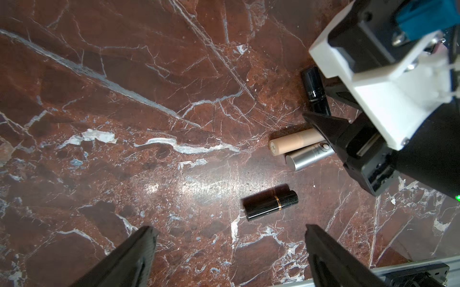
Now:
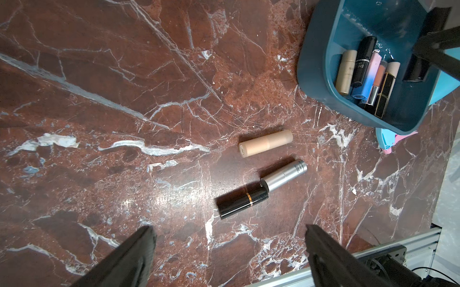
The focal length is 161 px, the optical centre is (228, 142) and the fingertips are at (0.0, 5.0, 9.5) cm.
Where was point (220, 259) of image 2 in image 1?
[243, 258]
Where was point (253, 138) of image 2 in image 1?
[285, 135]
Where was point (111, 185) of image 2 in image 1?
[144, 180]
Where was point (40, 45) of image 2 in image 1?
[84, 43]
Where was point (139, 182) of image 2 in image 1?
[170, 179]
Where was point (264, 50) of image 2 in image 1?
[304, 43]
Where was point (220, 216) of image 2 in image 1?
[247, 217]
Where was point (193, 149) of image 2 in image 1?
[223, 148]
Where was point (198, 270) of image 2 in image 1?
[222, 267]
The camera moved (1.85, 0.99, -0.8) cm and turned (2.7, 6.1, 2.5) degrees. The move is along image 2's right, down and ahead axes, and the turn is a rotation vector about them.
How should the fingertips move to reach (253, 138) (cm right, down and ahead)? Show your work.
In image 1: (285, 135)
Lens distortion: small
Without the rotation = (285, 135) rotated by (-2.7, -6.1, -2.5) degrees = (266, 141)
Shift in x = 266 - 253 = 13 px
Pixels from centre = 266 - 228 = 38 px
Depth = (focal length * move right - pixels from centre * move ahead) / shift = (161 * 1.85 - 38 * (-0.8)) / 13 = (297.85 - (-30.4)) / 13 = 328.25 / 13 = 25.2 cm
Right of the camera = (x - centre x) * depth / focal length = (253 - 228) * 25.2 / 161 = 3.9 cm
Down from the camera = (y - centre y) * depth / focal length = (138 - 142) * 25.2 / 161 = -0.6 cm
From the fingertips = (right, down, depth) - fingertips = (3.9, -0.6, 25.2) - (0.0, 5.0, 9.5) = (3.9, -5.6, 15.7) cm
Would the fingertips close on that exact spot? no
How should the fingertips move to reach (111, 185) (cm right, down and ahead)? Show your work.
In image 1: (144, 180)
Lens distortion: small
Without the rotation = (144, 180) rotated by (-2.7, -6.1, -2.5) degrees = (122, 195)
Shift in x = 122 - 111 = 11 px
Pixels from centre = 122 - 228 = -106 px
Depth = (focal length * move right - pixels from centre * move ahead) / shift = (161 * 1.85 - (-106) * (-0.8)) / 11 = (297.85 - 84.8) / 11 = 213.05 / 11 = 19.4 cm
Right of the camera: about -14.2 cm
Down from the camera: about 4.9 cm
From the fingertips = (right, down, depth) - fingertips = (-14.2, 4.9, 19.4) - (0.0, 5.0, 9.5) = (-14.2, -0.1, 9.9) cm
Would the fingertips close on that exact spot? no
